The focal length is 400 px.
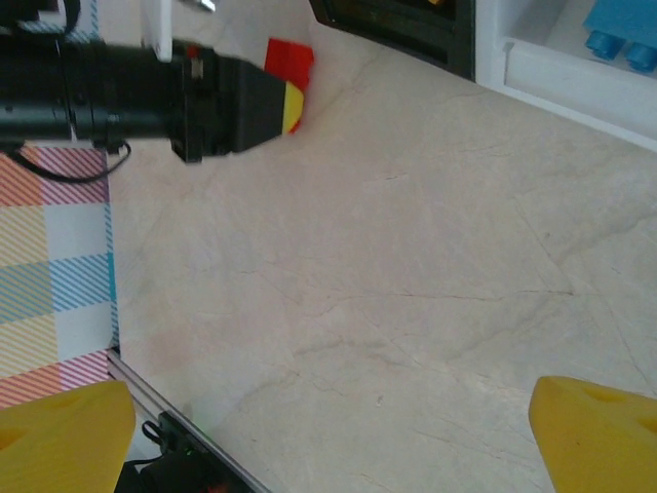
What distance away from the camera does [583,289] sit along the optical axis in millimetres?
204

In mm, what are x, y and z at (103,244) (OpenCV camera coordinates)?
(-377, -5, 685)

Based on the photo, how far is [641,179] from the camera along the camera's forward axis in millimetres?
182

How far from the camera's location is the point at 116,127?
0.23 m

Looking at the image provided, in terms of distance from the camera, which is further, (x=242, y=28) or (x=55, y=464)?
(x=242, y=28)

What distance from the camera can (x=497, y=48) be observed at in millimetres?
171

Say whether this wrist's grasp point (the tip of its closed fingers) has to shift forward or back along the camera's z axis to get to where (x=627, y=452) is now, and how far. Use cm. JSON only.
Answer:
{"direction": "back", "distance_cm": 2.8}

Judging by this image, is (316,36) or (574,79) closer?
(574,79)

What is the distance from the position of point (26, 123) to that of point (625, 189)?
0.989 feet

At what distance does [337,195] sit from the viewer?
1.007ft

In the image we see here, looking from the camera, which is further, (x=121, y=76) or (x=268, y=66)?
(x=268, y=66)

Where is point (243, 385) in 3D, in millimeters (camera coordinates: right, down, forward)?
(-85, 147, 429)

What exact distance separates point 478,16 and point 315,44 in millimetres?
165

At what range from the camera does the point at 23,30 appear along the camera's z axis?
203 millimetres

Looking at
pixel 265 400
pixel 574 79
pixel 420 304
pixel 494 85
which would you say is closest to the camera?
pixel 574 79

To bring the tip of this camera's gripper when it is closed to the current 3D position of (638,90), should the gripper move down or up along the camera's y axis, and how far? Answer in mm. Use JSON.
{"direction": "up", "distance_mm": 92}

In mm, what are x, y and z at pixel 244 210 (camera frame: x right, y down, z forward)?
(-76, -36, 388)

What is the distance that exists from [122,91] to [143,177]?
0.33 metres

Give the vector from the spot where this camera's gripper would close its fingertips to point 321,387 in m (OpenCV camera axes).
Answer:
(-0.003, 0.085, 0.253)

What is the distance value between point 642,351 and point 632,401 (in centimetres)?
15.0

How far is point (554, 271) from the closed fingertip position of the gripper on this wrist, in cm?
17.1

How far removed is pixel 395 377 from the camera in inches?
11.46

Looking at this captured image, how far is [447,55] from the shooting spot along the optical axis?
7.88 inches

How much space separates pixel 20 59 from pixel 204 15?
9.31 inches

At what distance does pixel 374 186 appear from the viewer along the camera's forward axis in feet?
0.93

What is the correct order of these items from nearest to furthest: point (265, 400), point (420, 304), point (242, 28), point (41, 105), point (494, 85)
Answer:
point (494, 85) < point (41, 105) < point (420, 304) < point (242, 28) < point (265, 400)

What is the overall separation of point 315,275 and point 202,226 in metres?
0.17
